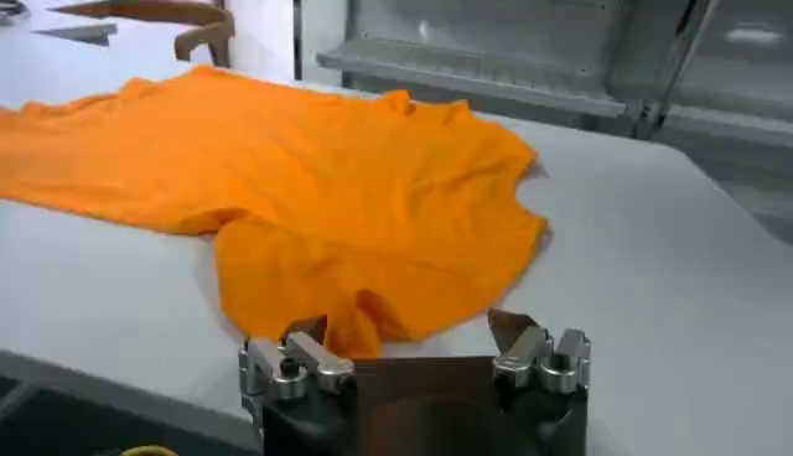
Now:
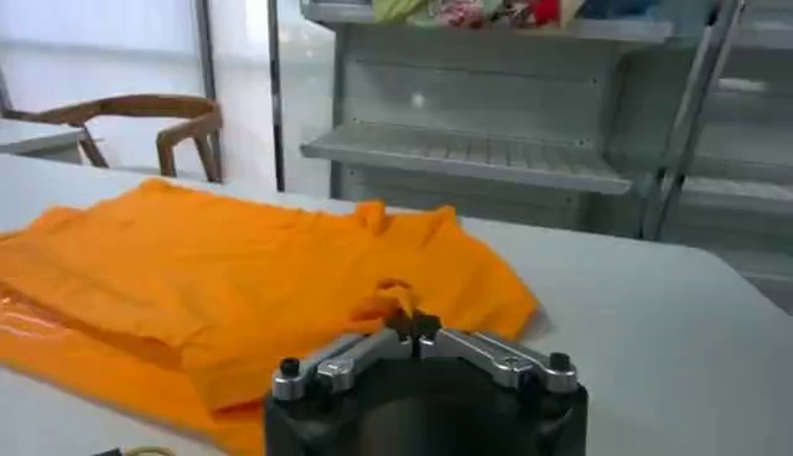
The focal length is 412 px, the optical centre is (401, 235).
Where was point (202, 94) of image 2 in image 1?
[212, 3]
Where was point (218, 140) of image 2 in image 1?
[228, 48]
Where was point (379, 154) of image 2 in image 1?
[392, 67]
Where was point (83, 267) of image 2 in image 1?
[176, 120]
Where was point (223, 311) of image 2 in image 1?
[296, 152]
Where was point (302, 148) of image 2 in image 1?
[319, 57]
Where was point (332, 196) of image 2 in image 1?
hidden
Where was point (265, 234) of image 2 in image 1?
[312, 110]
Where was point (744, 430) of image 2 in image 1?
[661, 234]
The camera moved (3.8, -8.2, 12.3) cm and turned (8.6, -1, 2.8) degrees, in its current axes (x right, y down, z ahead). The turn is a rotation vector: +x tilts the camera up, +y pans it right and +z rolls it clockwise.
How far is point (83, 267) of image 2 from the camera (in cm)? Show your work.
Same point in image 1: (176, 120)
Lens distortion: small
Corrected for the turn = (176, 120) rotated by (-8.6, 1, -2.8) degrees = (188, 196)
Disparity in x = 188 - 83 = 105 px
Pixels from centre = 188 - 401 = -213 px
Depth = (focal length × move right - pixels from centre × move ahead) / disparity = (412 × 3.8 - (-213) × 12.3) / 105 = (1565.6 - (-2619.9)) / 105 = 4185.5 / 105 = 39.9 cm
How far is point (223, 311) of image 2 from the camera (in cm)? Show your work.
Same point in image 1: (296, 152)
Lens distortion: small
Corrected for the turn = (296, 152) rotated by (-8.6, 1, -2.8) degrees = (303, 220)
Disparity in y = 220 - 311 = -91 px
Pixels from centre = 220 - 235 = -15 px
Depth = (focal length × move down - pixels from centre × move ahead) / disparity = (412 × (-8.2) - (-15) × 12.3) / (-91) = (-3378.4 - (-184.5)) / (-91) = -3193.9 / (-91) = 35.1 cm
